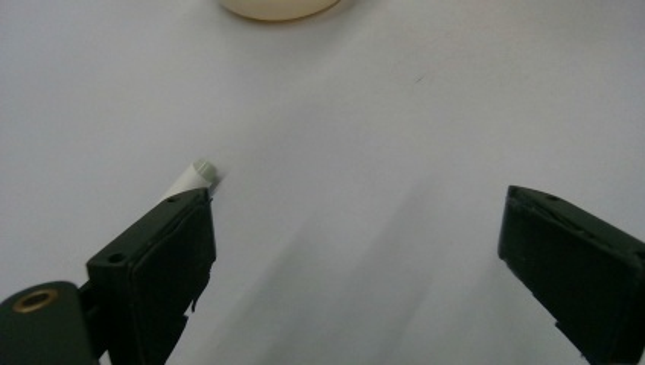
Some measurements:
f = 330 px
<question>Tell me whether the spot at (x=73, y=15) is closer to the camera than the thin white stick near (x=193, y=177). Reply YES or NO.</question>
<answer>NO</answer>
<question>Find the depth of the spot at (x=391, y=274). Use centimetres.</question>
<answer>approximately 12.6cm</answer>
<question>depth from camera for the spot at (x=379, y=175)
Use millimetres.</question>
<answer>approximately 146mm</answer>
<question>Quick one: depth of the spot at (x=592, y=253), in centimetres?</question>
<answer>approximately 6.4cm</answer>
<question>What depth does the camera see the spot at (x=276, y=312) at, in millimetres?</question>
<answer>approximately 123mm</answer>
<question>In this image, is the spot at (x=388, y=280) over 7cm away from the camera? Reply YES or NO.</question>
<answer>YES</answer>
